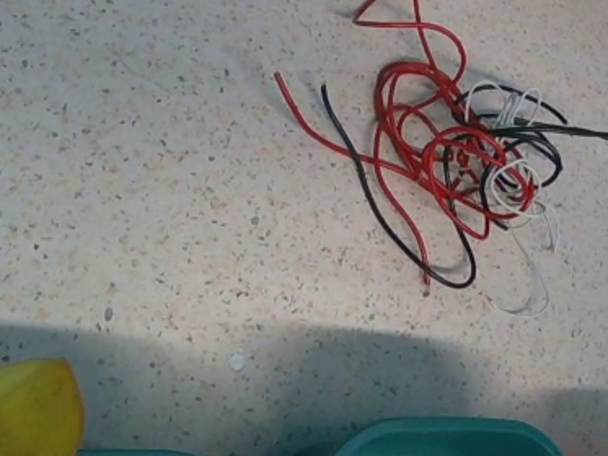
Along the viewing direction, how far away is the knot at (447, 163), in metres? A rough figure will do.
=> The knot at (447, 163) sits about 0.40 m away.
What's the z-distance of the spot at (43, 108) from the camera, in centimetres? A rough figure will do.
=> About 30 cm from the camera.
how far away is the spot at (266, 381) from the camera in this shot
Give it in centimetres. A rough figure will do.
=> Around 32 cm.
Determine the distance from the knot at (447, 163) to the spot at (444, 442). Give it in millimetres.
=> 172 mm or so.
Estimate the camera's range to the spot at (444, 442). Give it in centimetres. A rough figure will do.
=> Roughly 32 cm from the viewpoint.
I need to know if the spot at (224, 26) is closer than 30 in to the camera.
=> yes
